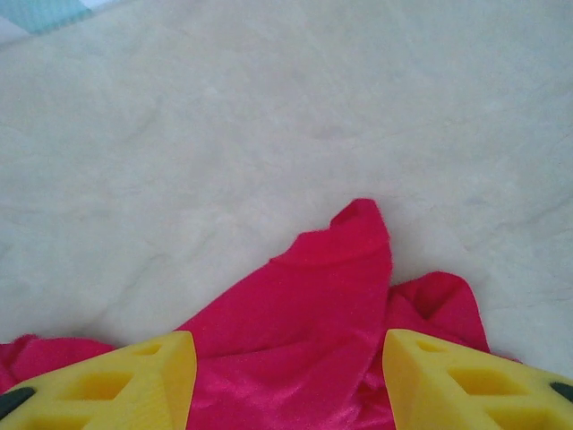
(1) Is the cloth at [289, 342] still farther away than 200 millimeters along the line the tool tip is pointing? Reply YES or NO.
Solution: NO
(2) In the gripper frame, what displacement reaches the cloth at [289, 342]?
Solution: 3 millimeters right, 130 millimeters down and 128 millimeters forward
